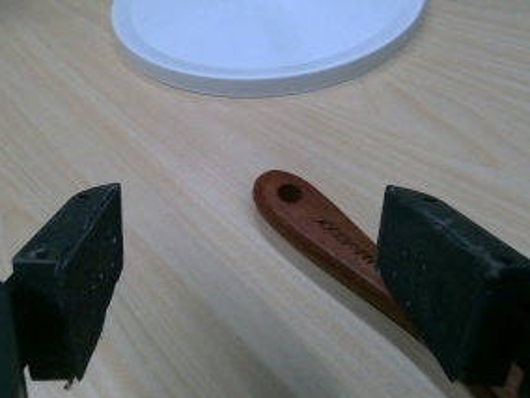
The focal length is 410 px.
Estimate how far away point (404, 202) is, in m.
0.087
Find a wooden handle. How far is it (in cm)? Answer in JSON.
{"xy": [320, 230], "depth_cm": 15.1}
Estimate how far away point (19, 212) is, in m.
0.192
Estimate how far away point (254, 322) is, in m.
0.145
